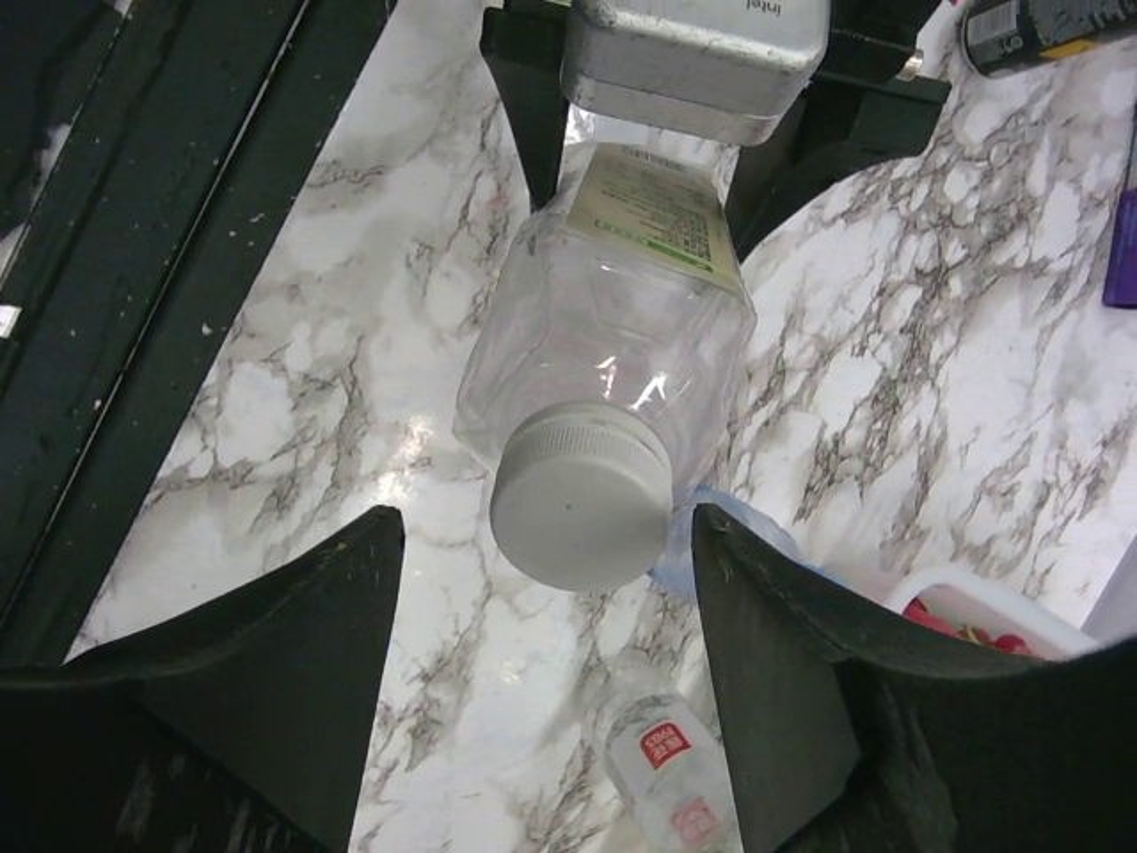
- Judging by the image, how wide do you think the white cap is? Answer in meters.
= 0.038
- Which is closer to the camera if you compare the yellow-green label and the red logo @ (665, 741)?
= yellow-green label
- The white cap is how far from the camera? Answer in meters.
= 0.145
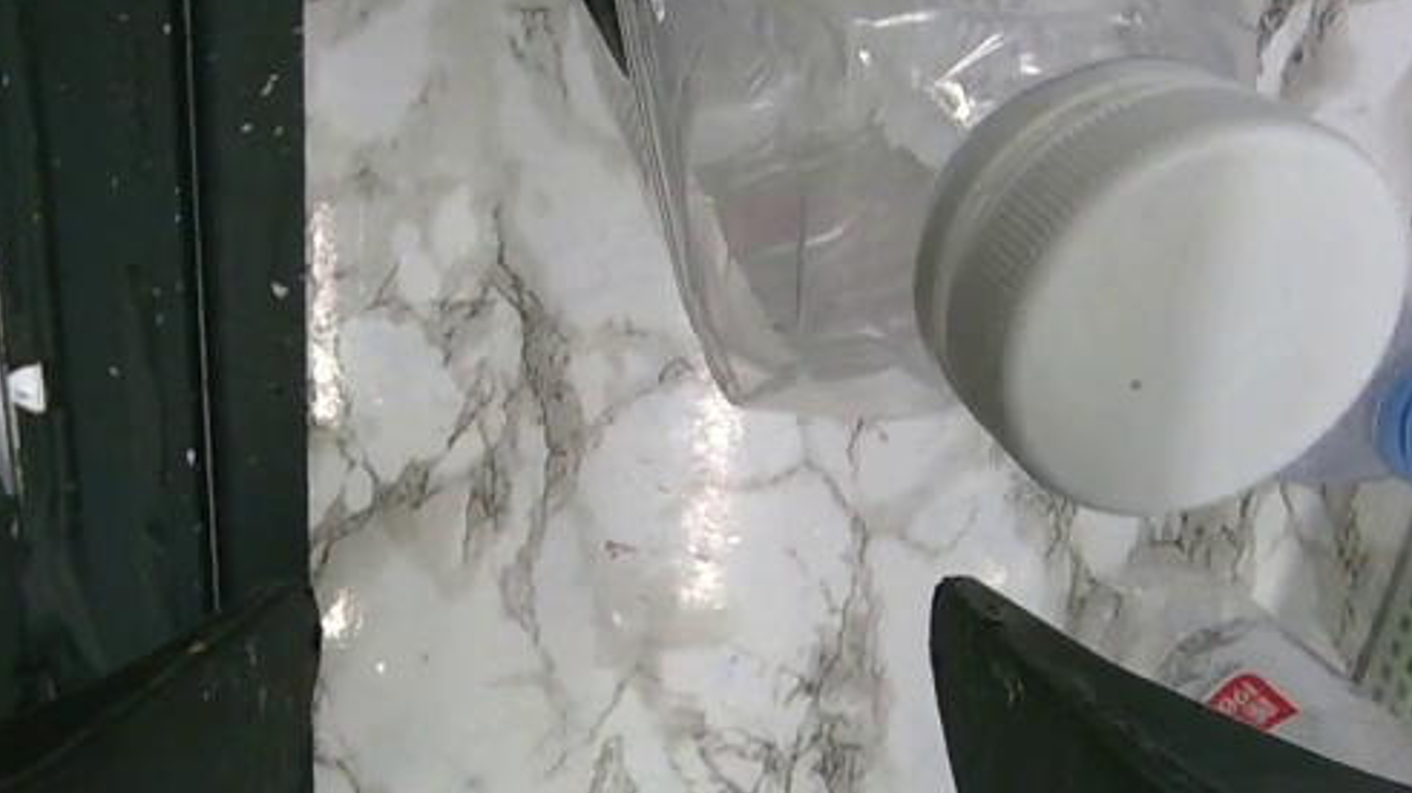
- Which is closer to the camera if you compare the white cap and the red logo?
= white cap
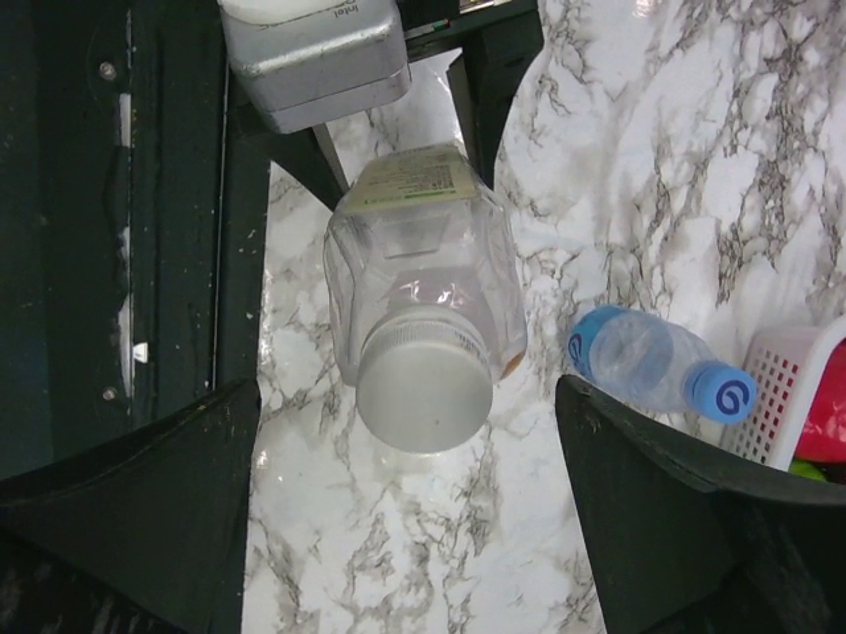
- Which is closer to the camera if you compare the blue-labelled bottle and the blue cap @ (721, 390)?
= blue cap
